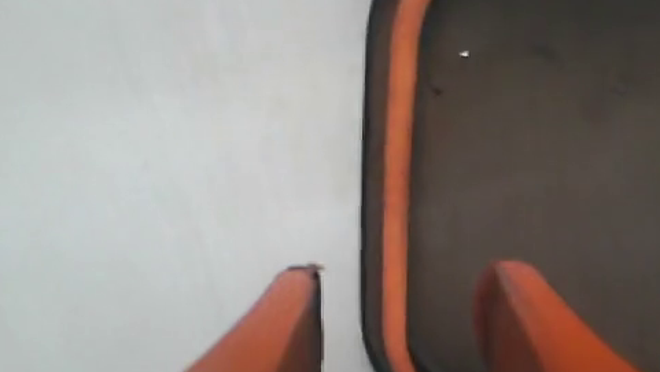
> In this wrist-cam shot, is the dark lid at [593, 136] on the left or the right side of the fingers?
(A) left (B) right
(B)
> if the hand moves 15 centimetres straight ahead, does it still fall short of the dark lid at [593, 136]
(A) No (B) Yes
(A)
